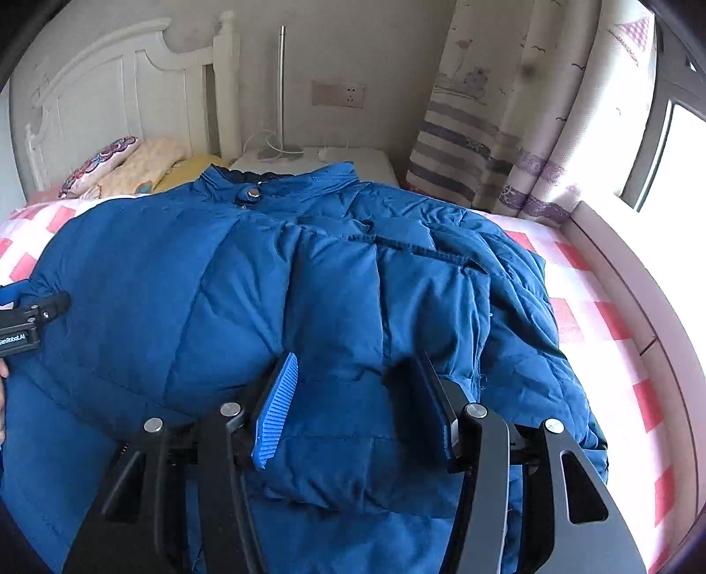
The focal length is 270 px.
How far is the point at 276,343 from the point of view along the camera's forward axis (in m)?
0.120

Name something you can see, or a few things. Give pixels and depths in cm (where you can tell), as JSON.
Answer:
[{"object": "blue puffer jacket", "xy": [353, 300], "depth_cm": 13.0}, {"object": "curtain", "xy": [507, 132], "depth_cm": 39.8}, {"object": "window ledge", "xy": [639, 282]}]

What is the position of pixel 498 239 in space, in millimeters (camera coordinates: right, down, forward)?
(126, -47, 212)

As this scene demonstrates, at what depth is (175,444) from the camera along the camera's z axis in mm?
60

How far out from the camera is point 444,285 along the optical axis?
138mm

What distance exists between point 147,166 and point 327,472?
0.992 m

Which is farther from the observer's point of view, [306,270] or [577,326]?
[577,326]

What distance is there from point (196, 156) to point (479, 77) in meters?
0.955

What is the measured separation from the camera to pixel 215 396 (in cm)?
9.9

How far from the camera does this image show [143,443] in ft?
0.172

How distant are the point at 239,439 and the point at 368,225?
0.166 meters

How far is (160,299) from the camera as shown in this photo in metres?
0.117

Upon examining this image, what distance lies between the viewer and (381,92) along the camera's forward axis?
747 millimetres

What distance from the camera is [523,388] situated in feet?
0.368

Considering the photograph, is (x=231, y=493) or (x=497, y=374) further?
(x=497, y=374)

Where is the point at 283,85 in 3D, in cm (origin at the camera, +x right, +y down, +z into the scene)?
(-23.9, -70.0, 70.6)

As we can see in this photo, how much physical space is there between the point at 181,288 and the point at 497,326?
17.3cm

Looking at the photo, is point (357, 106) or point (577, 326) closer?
point (577, 326)
